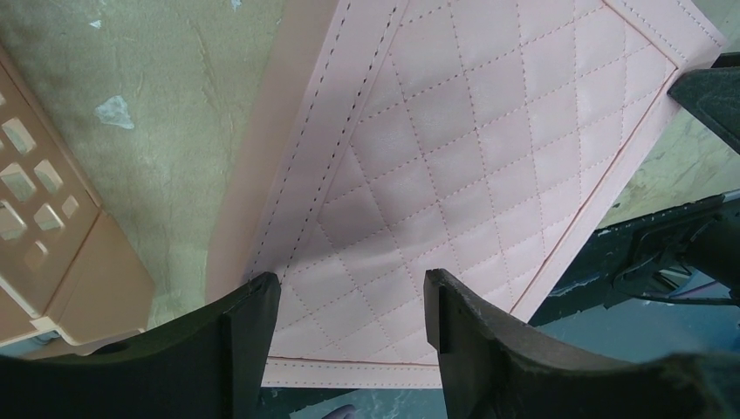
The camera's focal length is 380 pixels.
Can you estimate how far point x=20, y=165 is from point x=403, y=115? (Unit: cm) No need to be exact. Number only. 16
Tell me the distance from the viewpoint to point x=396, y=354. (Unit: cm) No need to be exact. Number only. 20
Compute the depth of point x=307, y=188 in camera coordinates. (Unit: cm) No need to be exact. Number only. 13
